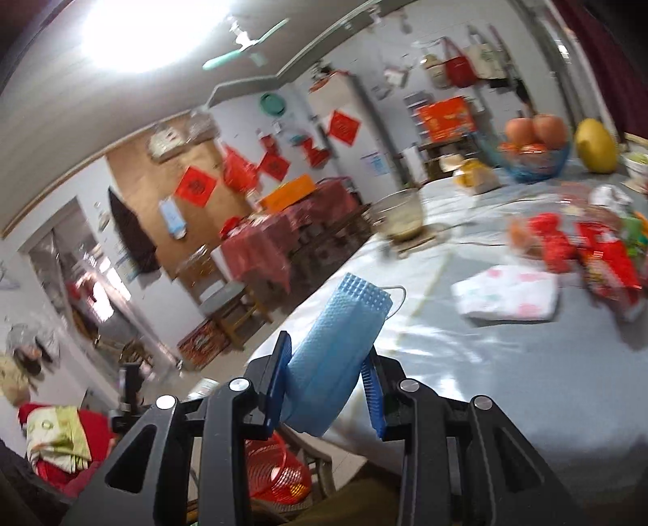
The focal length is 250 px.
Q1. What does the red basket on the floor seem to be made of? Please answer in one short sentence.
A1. It seems to be made of plastic.

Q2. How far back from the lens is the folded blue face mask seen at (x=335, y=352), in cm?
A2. 10 cm.

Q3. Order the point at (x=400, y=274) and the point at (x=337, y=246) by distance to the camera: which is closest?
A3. The point at (x=400, y=274).

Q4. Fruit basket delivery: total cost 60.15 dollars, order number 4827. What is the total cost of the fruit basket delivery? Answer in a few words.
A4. 60.15 dollars

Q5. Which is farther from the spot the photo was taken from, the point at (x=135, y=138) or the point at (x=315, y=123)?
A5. The point at (x=315, y=123).

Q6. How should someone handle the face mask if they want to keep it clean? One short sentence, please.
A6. Hold it by the ear loops and avoid touching the part that covers the face.

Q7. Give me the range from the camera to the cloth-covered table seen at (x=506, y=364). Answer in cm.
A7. 16 cm.

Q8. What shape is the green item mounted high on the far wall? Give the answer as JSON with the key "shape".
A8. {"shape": "round"}

